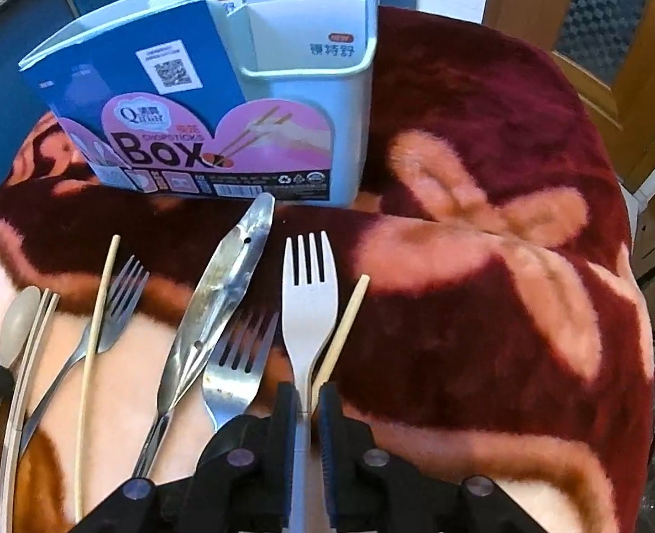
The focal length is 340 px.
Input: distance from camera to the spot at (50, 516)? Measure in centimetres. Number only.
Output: 9.6
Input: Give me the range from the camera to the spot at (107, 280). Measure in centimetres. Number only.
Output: 15.4
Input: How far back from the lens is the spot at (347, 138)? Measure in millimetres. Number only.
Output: 144
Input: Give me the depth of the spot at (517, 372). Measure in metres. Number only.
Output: 0.130
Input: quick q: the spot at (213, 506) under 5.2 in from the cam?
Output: yes
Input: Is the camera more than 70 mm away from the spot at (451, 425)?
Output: yes
